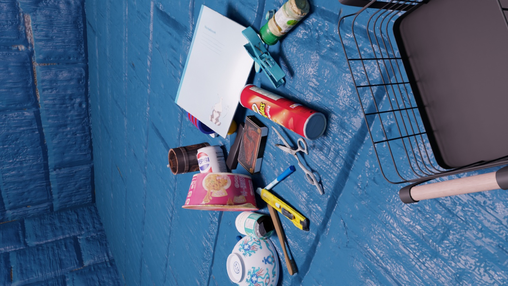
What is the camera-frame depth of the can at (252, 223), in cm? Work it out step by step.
Edge pixels: (235, 221), (274, 229)
Physical span across the view ≈ 9.2 cm
Span in pixels = √((274 - 235)² + (229 - 221)²) = 40 px
Focal length ≈ 360 px
Depth = focal length · physical span / span in pixels = 360 · 9.2 / 40 = 82.8 cm
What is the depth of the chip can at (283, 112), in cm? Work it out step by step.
Edge pixels: (240, 94), (324, 131)
Physical span across the view ≈ 17.7 cm
Span in pixels = √((324 - 240)² + (131 - 94)²) = 92 px
Depth = focal length · physical span / span in pixels = 360 · 17.7 / 92 = 69.3 cm
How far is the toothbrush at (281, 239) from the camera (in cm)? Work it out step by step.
Edge pixels: (269, 203), (292, 274)
Physical span across the view ≈ 16.1 cm
Span in pixels = √((292 - 269)² + (274 - 203)²) = 75 px
Depth = focal length · physical span / span in pixels = 360 · 16.1 / 75 = 77.3 cm
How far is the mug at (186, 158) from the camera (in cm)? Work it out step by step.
Edge pixels: (168, 152), (210, 145)
Physical span across the view ≈ 12.3 cm
Span in pixels = √((210 - 168)² + (152 - 145)²) = 43 px
Depth = focal length · physical span / span in pixels = 360 · 12.3 / 43 = 103.0 cm
